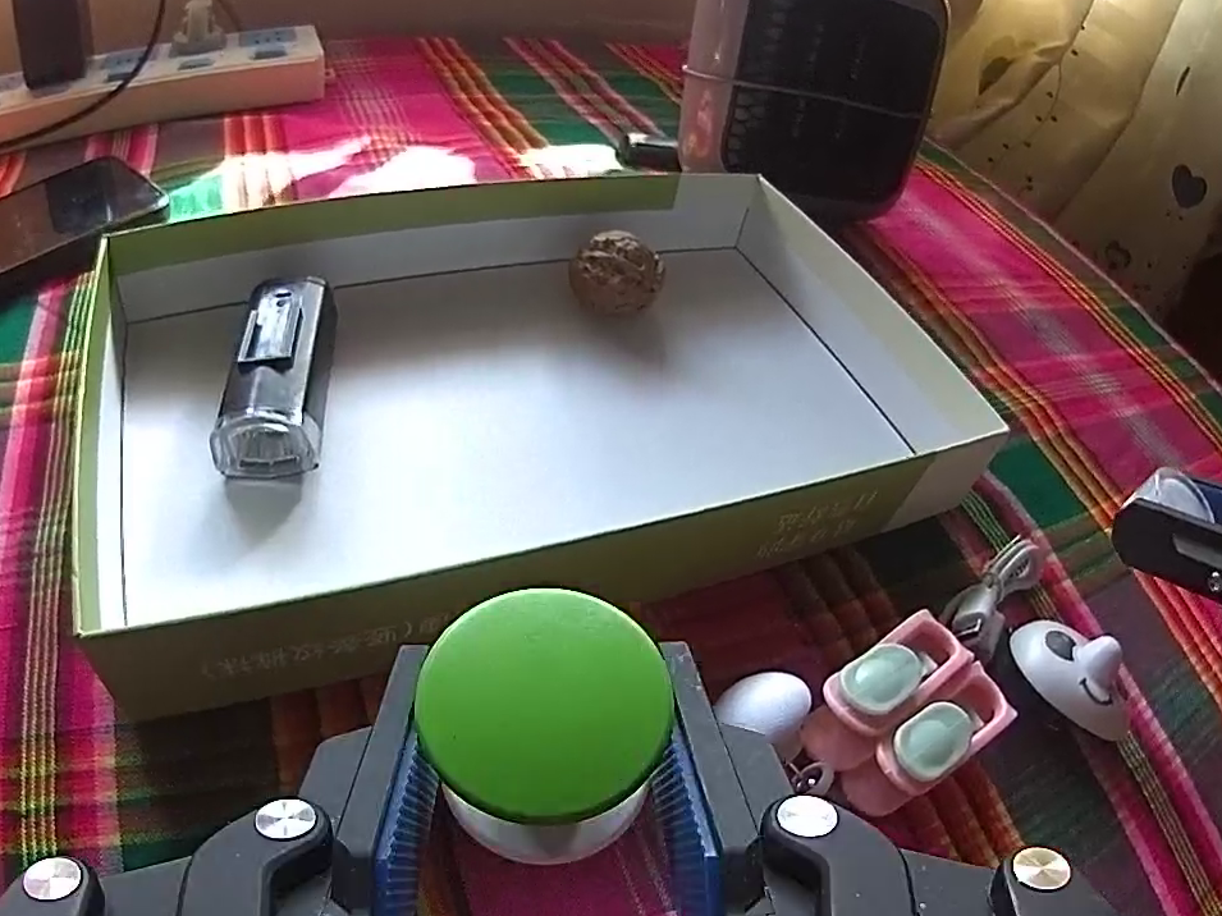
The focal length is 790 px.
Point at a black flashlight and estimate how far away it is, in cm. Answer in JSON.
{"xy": [273, 392], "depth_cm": 19.2}
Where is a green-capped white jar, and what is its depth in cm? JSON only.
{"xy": [541, 705], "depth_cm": 9.6}
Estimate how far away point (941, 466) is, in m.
0.20
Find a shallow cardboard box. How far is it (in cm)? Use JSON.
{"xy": [520, 418], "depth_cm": 22.6}
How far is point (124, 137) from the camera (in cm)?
34.2
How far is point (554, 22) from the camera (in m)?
0.53
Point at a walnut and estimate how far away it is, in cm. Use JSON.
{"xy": [614, 273], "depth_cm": 24.8}
